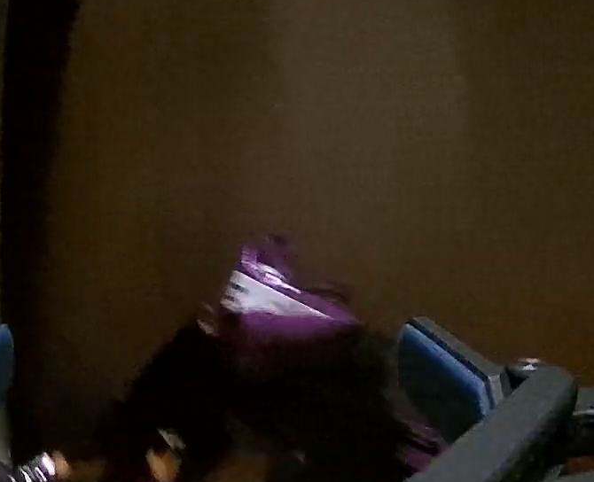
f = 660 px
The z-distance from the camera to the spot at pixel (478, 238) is 316 mm.
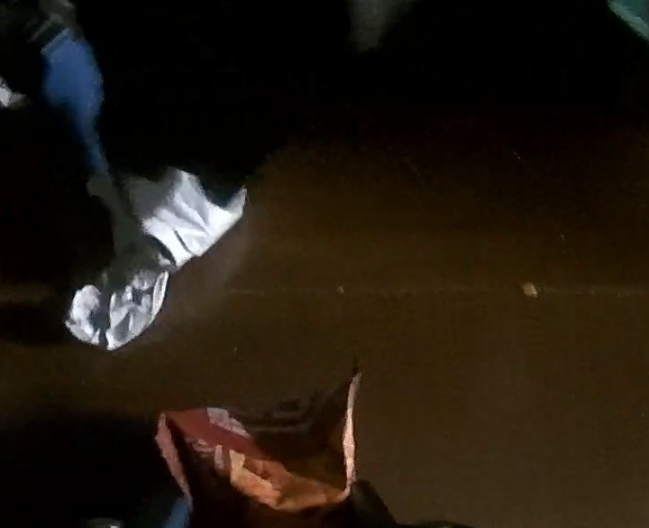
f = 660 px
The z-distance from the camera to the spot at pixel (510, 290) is 254 mm.
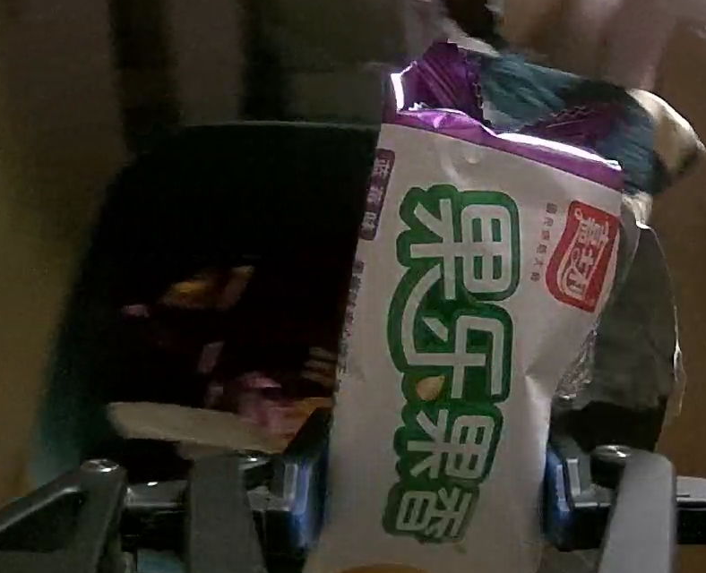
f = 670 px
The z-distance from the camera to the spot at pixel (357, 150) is 337 mm.
